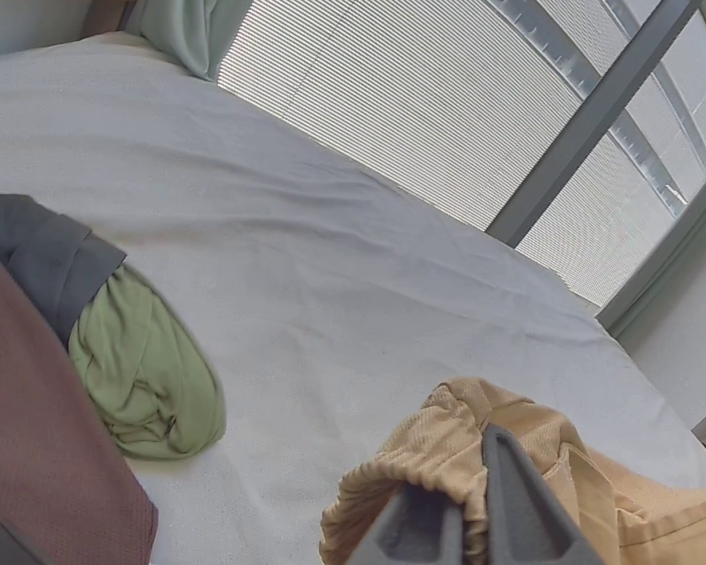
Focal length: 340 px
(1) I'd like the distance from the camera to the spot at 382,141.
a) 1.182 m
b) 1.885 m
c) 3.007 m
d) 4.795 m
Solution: a) 1.182 m
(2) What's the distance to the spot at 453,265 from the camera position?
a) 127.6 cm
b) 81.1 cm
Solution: b) 81.1 cm
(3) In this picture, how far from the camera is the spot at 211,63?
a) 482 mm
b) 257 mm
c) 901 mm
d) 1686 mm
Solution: c) 901 mm
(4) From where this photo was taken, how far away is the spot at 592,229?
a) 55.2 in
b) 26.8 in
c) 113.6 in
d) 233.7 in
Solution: a) 55.2 in
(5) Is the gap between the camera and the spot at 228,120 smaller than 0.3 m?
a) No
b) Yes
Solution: a) No
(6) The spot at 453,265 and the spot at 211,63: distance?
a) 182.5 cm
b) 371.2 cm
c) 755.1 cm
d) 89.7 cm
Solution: d) 89.7 cm
